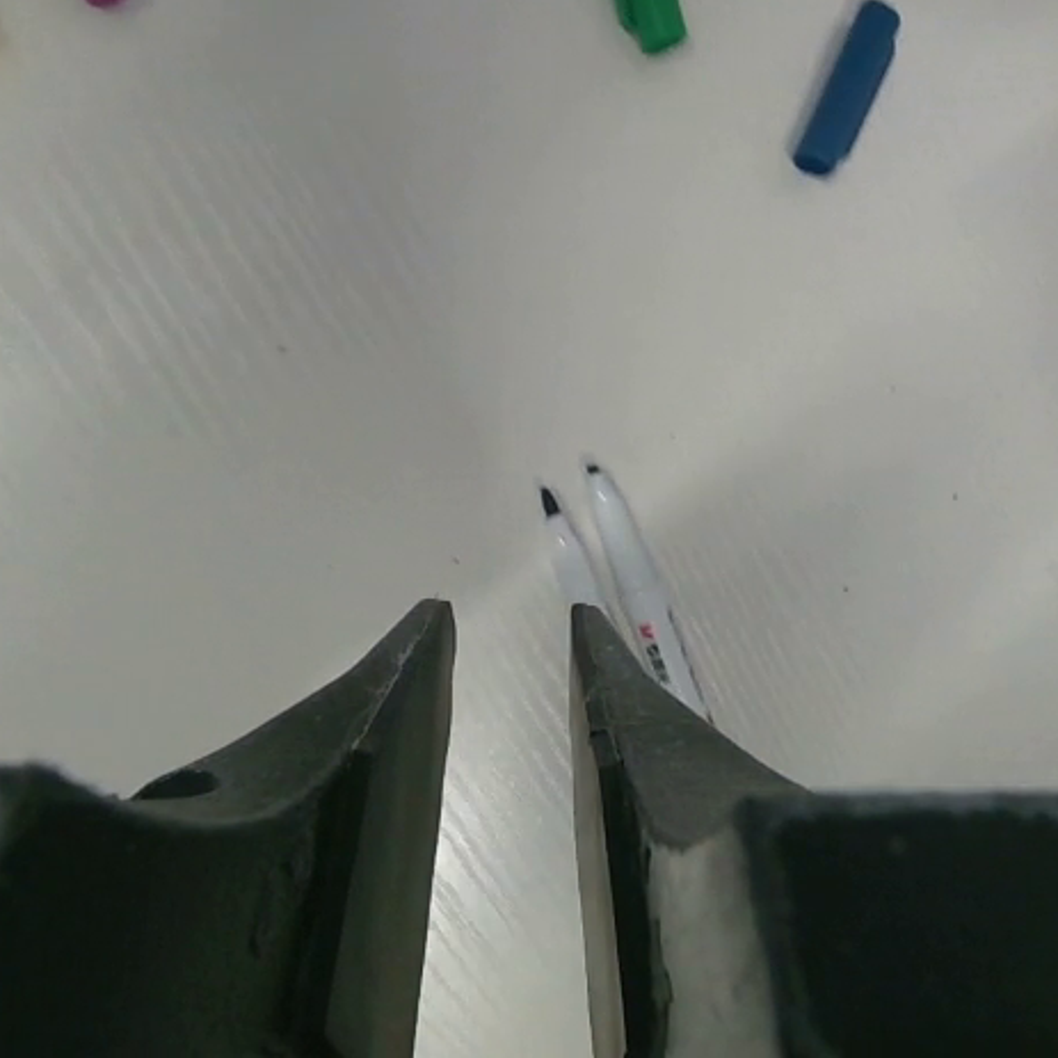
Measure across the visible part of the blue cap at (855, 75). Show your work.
True size ≈ 4.4 cm
Edges: (811, 175), (887, 6)
Apparent size = √((887 - 811)² + (175 - 6)²) = 185 px
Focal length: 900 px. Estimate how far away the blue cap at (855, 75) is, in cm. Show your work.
Depth = focal length × true size / apparent size = 900 × 4.4 / 185 = 21.4 cm
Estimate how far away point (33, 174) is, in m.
0.179
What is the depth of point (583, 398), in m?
0.209
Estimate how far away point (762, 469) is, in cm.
22.2
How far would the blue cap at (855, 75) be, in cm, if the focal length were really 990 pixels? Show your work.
Depth = focal length × true size / apparent size = 990 × 4.4 / 185 = 23.5 cm
